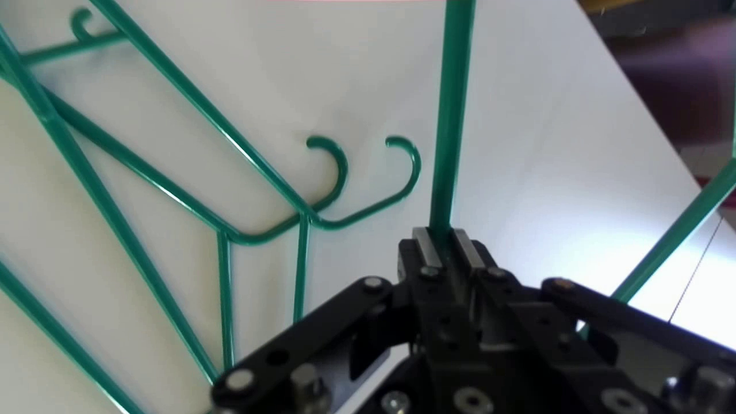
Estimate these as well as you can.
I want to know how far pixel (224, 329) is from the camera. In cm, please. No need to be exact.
31 centimetres
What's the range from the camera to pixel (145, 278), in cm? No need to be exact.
27 centimetres
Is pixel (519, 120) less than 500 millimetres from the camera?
yes
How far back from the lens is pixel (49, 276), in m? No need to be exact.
0.24 metres
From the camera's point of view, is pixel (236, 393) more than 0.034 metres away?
yes
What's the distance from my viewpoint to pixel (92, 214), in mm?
241 millimetres
